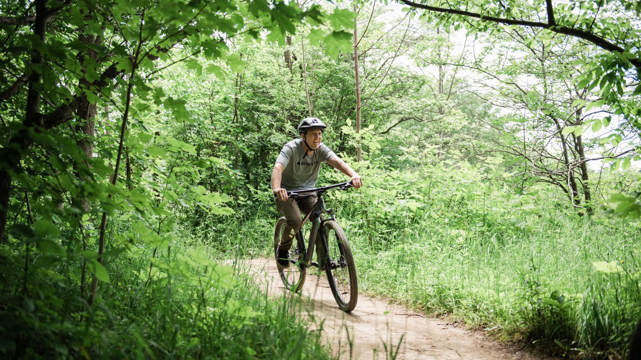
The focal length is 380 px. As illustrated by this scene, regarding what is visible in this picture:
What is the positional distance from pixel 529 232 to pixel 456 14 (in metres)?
3.12

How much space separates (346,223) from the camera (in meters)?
6.34

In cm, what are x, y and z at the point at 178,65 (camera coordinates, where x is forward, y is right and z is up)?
(727, -273, 219)

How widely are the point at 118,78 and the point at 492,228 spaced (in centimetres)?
528

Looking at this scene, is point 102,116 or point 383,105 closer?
point 102,116

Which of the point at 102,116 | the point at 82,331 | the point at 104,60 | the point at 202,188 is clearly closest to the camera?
the point at 82,331

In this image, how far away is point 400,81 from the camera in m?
13.3

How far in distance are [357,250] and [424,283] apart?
160 cm

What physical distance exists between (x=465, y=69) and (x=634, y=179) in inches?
199

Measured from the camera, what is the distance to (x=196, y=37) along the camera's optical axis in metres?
2.00

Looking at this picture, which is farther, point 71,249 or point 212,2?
point 71,249

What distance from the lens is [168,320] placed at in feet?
7.60

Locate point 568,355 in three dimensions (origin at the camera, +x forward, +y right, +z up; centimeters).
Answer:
(260, 169, -120)

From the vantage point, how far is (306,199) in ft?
15.3

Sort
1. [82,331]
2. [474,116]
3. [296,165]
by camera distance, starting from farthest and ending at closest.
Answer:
[474,116], [296,165], [82,331]

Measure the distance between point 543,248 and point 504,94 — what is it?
5.38 m

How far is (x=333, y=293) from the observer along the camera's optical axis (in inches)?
163

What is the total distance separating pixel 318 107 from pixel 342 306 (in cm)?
810

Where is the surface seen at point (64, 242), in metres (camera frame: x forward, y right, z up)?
(3.54, -2.39, -0.59)

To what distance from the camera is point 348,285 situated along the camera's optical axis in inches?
183

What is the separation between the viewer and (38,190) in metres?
2.02

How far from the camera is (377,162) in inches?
292

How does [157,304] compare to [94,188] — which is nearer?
[94,188]
